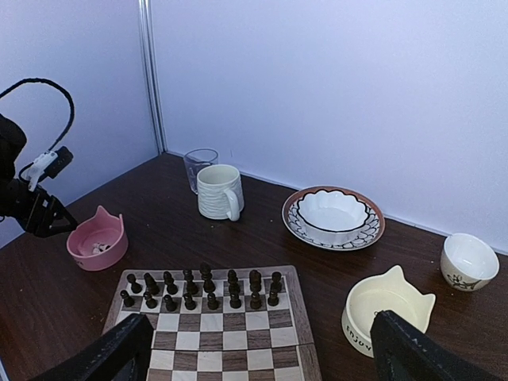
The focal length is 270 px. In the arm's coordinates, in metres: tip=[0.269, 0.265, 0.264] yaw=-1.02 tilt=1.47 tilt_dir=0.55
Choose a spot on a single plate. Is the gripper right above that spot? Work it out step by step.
Single plate: pixel (374, 228)
Spot straight below the gripper: below the picture
Gap right in the picture ~ 0.207 m
Gap up in the picture ~ 0.319 m
Picture right, in the arm's axes = (cos(yaw), sin(yaw)) = (cos(-1.02), sin(-1.02)) = (0.523, -0.852)
Picture up, in the arm's axes = (-sin(yaw), cos(yaw)) = (0.852, 0.523)
Move = gap right * picture right + gap up * picture up = 0.207 * (0.523, -0.852) + 0.319 * (0.852, 0.523) = (0.380, -0.010) m
Target = tip + move = (0.269, 0.265) + (0.380, -0.010) = (0.649, 0.255) m
Distance to move = sqrt(0.380**2 + (-0.010)**2) = 0.380 m
Lined up (within 0.02 m)? 0.380 >= 0.02, so no
